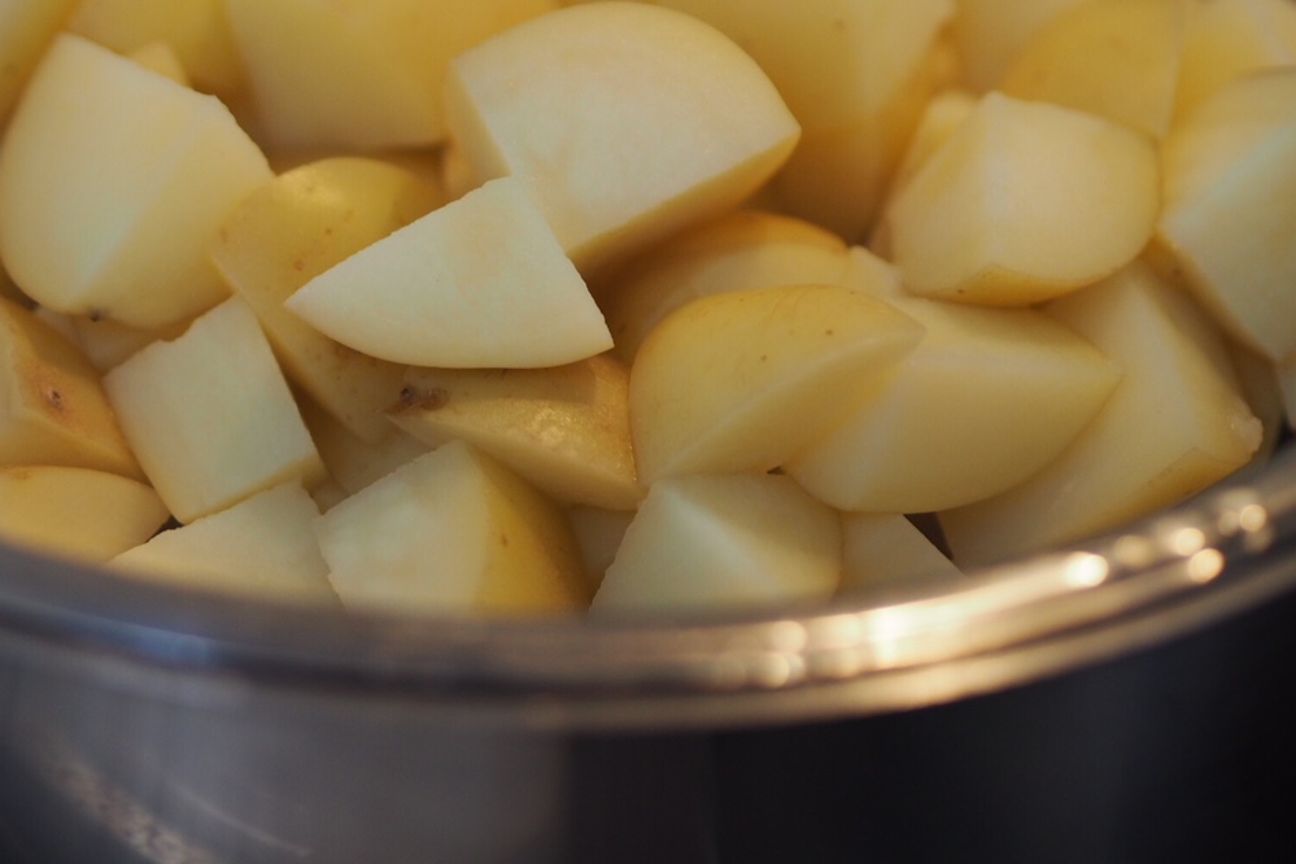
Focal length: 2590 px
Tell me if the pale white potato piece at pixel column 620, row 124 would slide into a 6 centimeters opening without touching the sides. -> yes
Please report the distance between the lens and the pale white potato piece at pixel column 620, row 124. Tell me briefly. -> About 29.1 centimeters from the camera.
